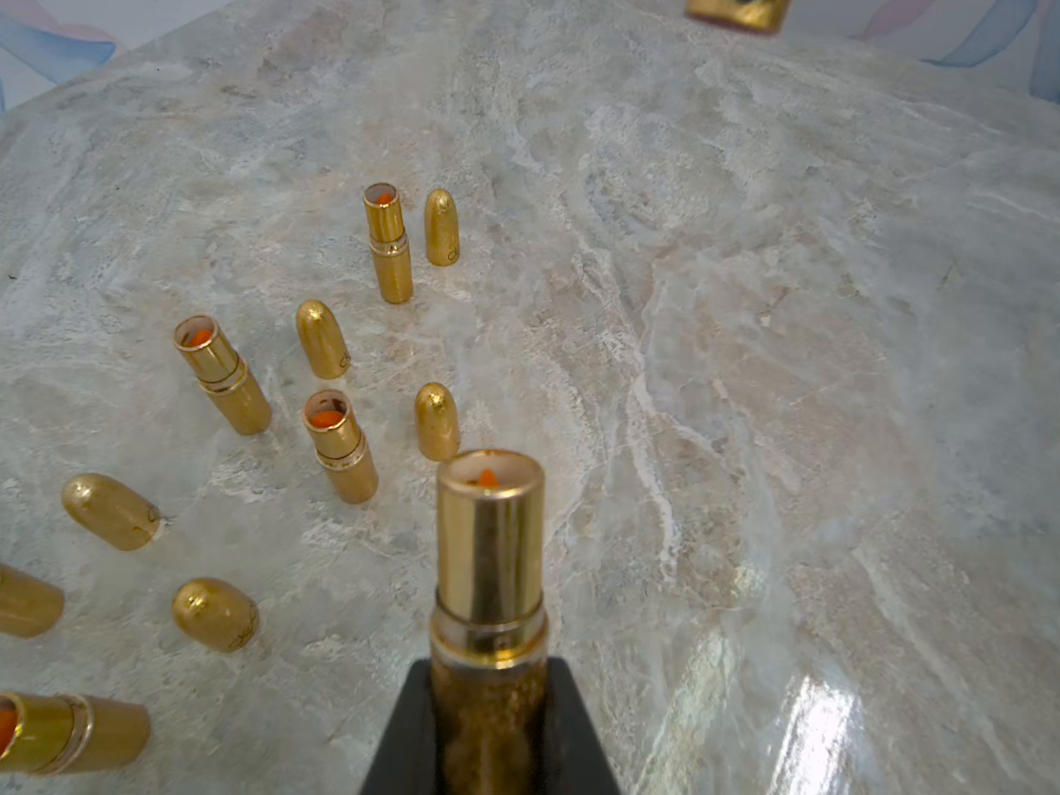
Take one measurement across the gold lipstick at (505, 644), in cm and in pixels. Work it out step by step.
Actual size ≈ 1.8 cm
Edge pixels: (431, 644), (546, 644)
Size in pixels = 546 - 431 = 115 px
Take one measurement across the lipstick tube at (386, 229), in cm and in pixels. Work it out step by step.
Actual size ≈ 6.6 cm
Edge pixels: (377, 183), (400, 302)
Size in pixels = √((400 - 377)² + (302 - 183)²) = 121 px
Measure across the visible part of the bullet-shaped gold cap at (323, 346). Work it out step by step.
Actual size ≈ 4.4 cm
Edge pixels: (306, 301), (336, 377)
Size in pixels = √((336 - 306)² + (377 - 301)²) = 82 px
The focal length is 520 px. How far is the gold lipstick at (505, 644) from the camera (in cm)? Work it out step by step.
Depth = focal length · actual size / size in pixels = 520 · 1.8 / 115 = 8.1 cm
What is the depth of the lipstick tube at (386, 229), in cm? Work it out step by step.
Depth = focal length · actual size / size in pixels = 520 · 6.6 / 121 = 28.4 cm
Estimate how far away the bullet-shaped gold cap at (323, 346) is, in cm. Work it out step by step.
Depth = focal length · actual size / size in pixels = 520 · 4.4 / 82 = 27.9 cm
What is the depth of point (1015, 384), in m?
0.29
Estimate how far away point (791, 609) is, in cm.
22.9
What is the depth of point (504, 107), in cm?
42.4
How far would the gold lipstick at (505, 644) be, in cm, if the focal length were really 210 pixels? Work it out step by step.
Depth = focal length · actual size / size in pixels = 210 · 1.8 / 115 = 3.3 cm
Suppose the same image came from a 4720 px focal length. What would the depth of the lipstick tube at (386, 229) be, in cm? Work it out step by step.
Depth = focal length · actual size / size in pixels = 4720 · 6.6 / 121 = 257.5 cm
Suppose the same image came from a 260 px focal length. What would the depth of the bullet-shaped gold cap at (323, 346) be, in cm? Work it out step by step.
Depth = focal length · actual size / size in pixels = 260 · 4.4 / 82 = 14.0 cm
